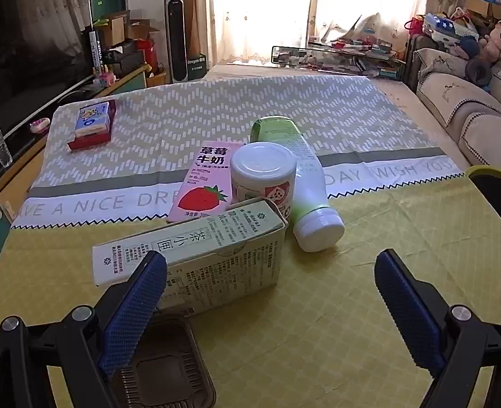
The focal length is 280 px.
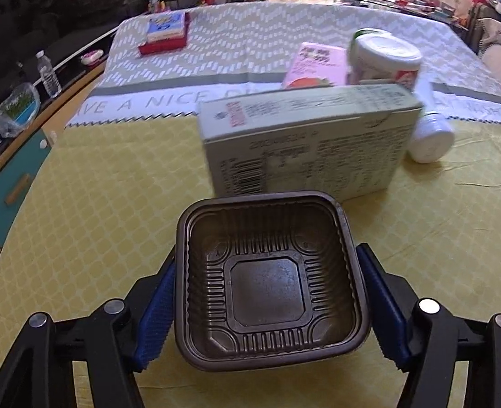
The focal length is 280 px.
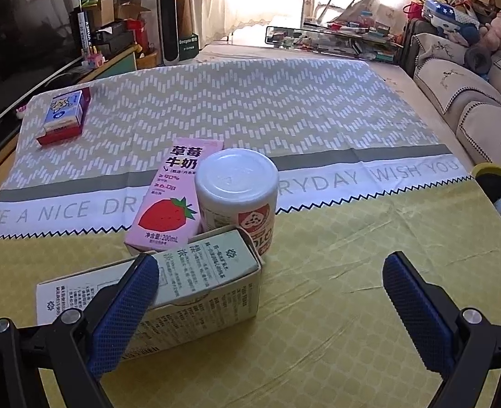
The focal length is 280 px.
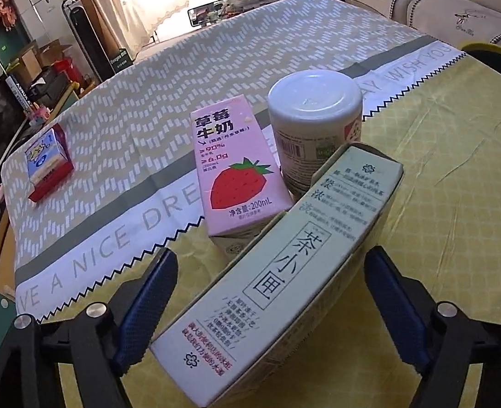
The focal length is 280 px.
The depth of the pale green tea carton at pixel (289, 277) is 8.9 centimetres.
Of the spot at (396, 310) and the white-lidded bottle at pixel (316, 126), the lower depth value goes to the spot at (396, 310).
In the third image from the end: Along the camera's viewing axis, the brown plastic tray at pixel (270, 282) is 10.6 centimetres out.
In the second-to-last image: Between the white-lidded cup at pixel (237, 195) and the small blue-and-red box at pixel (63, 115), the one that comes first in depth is the white-lidded cup.
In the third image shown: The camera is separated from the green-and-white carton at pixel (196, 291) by 11.8 centimetres.
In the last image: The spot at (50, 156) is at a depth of 26.3 centimetres.
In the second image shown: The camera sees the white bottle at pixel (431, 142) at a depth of 15.6 centimetres.
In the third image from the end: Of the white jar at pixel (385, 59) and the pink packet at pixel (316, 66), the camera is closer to the white jar.
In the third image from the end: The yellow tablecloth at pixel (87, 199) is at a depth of 17.2 centimetres.
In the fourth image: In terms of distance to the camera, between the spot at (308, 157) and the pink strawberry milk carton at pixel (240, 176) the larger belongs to the pink strawberry milk carton at pixel (240, 176).
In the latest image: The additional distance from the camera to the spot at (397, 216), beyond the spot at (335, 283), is 6.9 centimetres.
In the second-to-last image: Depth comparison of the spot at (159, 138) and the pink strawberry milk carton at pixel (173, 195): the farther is the spot at (159, 138).
